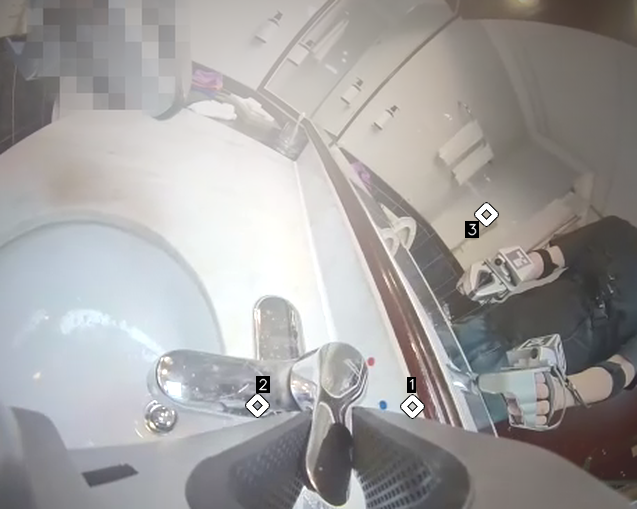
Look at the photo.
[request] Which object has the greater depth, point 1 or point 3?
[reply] Farther: point 3
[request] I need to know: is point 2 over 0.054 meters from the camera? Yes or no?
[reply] Yes
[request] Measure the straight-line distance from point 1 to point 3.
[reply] roughly 1.832 meters
